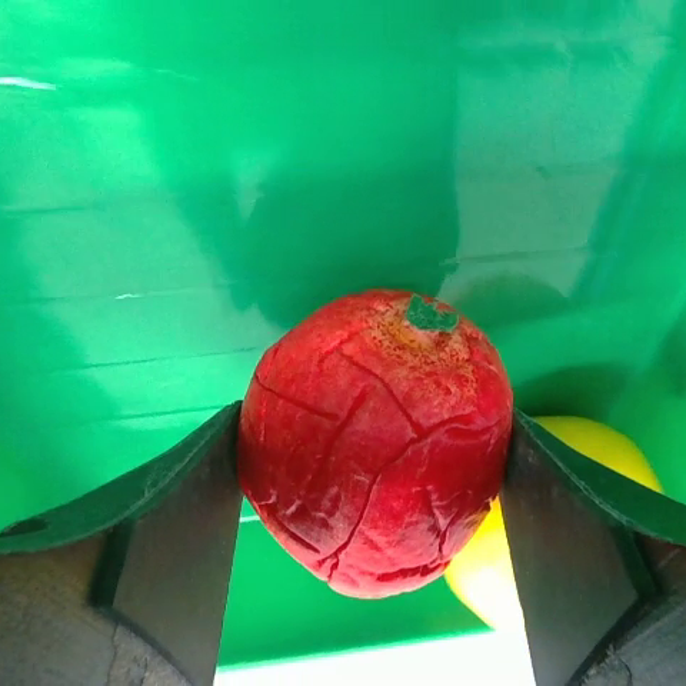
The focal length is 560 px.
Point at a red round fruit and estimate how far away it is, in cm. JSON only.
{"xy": [376, 420], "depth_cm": 11.3}
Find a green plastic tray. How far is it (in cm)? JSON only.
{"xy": [160, 179], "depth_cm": 12.1}
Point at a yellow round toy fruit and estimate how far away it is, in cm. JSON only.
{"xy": [478, 575], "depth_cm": 17.7}
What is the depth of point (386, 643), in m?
0.220
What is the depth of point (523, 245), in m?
0.148
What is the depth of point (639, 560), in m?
0.067
